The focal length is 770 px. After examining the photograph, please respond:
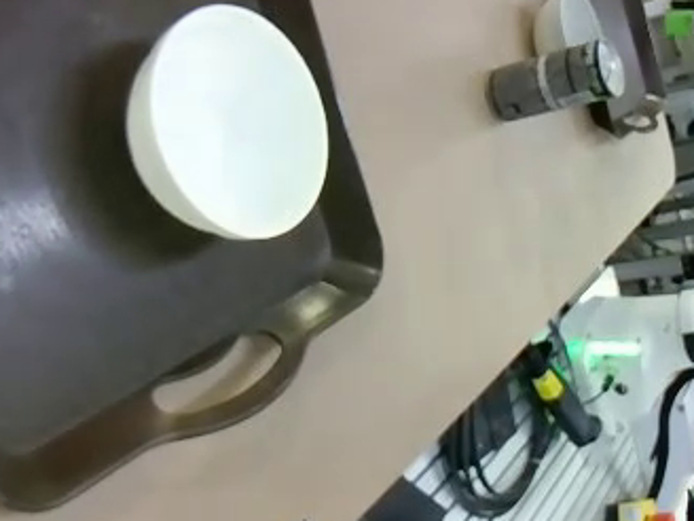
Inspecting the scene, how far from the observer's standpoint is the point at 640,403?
1101 mm

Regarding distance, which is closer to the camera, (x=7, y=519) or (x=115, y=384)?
(x=7, y=519)

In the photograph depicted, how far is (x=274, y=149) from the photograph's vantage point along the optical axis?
37.1 cm

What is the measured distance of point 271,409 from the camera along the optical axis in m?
0.42

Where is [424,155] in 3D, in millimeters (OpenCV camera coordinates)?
(58, -79, 576)

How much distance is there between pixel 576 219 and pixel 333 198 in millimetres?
411

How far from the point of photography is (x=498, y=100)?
66.2cm

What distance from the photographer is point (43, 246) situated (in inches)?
12.81

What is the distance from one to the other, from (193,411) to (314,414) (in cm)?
9.4

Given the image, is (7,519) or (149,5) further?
(149,5)

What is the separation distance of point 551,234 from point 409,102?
0.816 feet

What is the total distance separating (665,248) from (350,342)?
292.3 cm

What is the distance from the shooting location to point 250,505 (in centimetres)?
39.9

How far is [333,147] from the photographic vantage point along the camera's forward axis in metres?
0.46

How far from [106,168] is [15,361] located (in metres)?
0.10

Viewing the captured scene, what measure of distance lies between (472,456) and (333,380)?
397 mm

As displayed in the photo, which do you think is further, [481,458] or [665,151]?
[665,151]

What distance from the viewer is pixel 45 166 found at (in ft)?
1.08

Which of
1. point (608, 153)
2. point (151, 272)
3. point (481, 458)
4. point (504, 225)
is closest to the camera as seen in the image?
point (151, 272)

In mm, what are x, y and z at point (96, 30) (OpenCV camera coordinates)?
(-127, -111, 356)

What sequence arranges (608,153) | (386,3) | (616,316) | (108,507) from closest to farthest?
(108,507) < (386,3) < (608,153) < (616,316)

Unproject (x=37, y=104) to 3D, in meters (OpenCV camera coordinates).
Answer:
(-0.144, -0.069, 0.329)

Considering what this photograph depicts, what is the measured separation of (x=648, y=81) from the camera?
1065 mm
